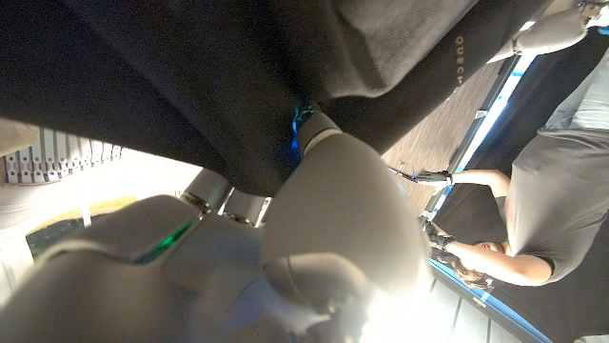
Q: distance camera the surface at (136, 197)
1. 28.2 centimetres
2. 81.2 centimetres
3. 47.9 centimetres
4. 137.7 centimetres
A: 3.
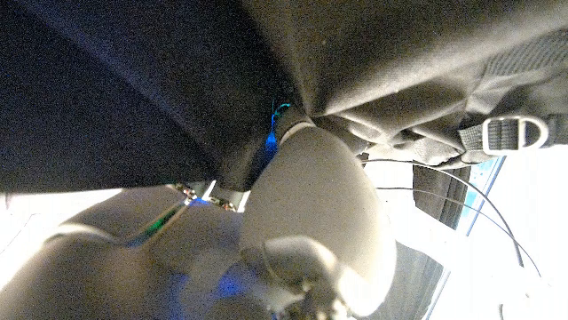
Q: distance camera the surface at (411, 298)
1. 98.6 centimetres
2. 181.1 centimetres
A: 2.
